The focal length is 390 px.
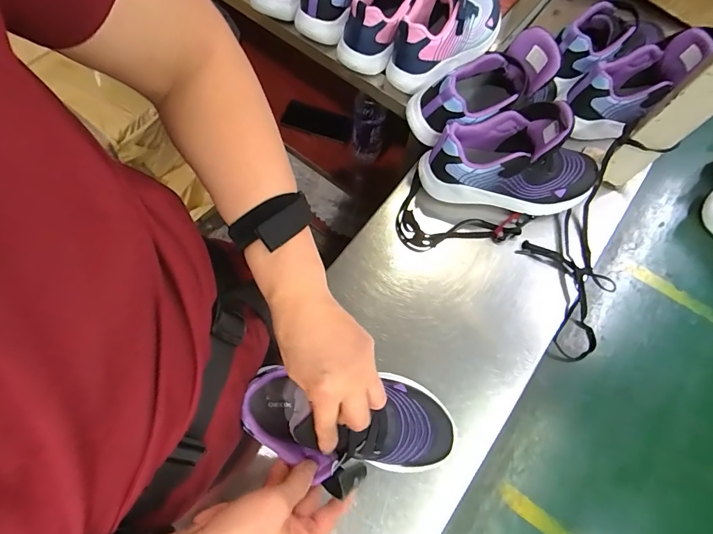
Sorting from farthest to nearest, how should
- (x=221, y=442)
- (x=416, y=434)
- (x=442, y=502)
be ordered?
(x=442, y=502), (x=416, y=434), (x=221, y=442)

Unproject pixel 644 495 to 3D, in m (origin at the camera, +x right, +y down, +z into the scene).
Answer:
(0.339, 0.270, 0.462)

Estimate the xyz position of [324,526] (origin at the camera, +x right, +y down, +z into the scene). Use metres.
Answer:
(-0.025, 0.202, 0.305)

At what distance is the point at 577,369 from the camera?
0.501 metres

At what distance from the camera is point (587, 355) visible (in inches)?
19.96

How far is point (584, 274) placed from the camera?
1.641 feet

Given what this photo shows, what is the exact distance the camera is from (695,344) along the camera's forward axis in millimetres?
511

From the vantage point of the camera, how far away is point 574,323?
514mm

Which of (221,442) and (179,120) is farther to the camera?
(221,442)

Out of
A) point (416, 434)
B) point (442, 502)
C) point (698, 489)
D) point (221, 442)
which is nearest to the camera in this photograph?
point (221, 442)

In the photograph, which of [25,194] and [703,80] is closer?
[25,194]

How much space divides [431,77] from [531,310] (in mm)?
332

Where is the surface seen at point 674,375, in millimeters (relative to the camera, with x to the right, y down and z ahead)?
(410, 140, 505)

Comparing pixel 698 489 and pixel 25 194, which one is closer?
pixel 25 194

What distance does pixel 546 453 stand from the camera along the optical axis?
0.457m

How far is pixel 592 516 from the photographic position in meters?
0.446

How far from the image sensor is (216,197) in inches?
11.65

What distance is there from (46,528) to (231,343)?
15.2cm

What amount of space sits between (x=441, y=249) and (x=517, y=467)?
0.270 metres

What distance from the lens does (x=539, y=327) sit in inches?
19.04

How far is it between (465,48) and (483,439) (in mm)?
502

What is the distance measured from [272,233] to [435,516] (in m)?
0.345

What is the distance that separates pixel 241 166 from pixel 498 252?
0.356m
